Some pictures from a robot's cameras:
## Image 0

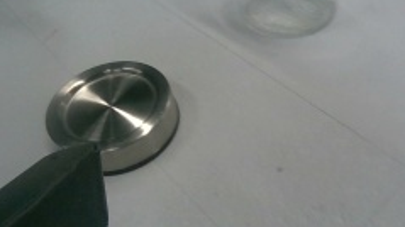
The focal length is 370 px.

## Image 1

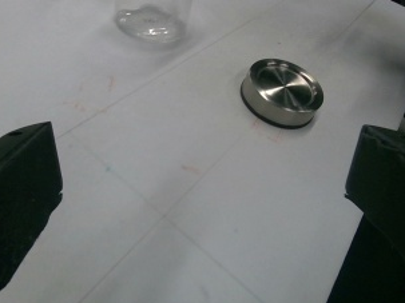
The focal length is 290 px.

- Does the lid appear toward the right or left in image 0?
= left
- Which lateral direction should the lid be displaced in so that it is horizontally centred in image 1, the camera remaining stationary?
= left
